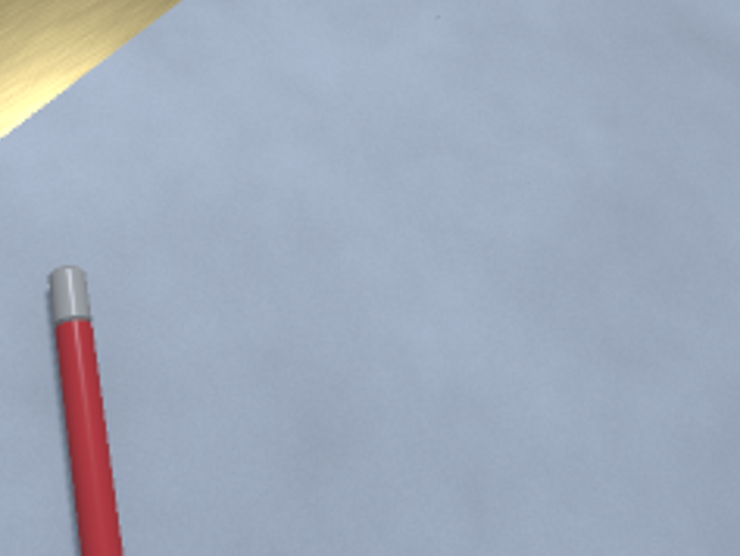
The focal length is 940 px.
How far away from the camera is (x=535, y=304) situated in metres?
0.225

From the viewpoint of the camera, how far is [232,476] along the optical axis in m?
0.185

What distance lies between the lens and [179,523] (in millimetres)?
177

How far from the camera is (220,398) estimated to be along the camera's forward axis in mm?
190

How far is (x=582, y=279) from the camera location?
0.232 meters

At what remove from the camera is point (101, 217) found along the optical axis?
19.6 centimetres

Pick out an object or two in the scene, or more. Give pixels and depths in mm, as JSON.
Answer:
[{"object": "pen", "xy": [98, 535], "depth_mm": 164}]
